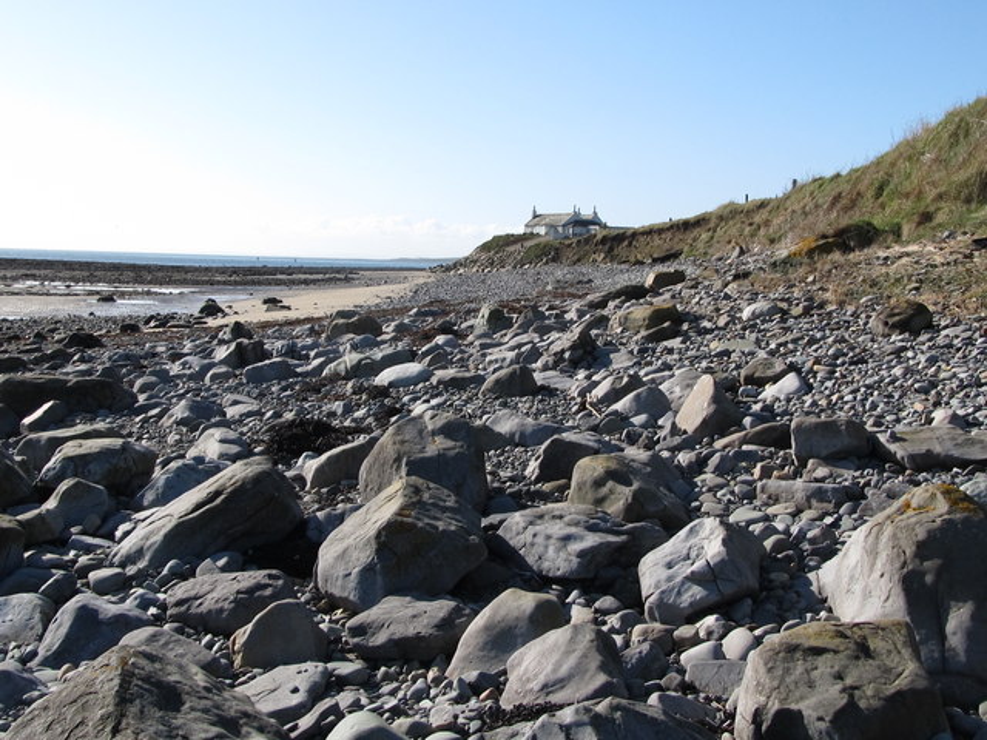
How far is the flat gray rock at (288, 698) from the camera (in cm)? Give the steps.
Edge pixels: (254, 705), (328, 667)
Actual size ≈ 34.7 cm
Apparent size = √((328 − 254)² + (705 − 667)²) = 83 px
Focal length ≈ 860 px
Depth = focal length × actual size ÷ apparent size = 860 × 34.7 ÷ 83 = 359.5 cm
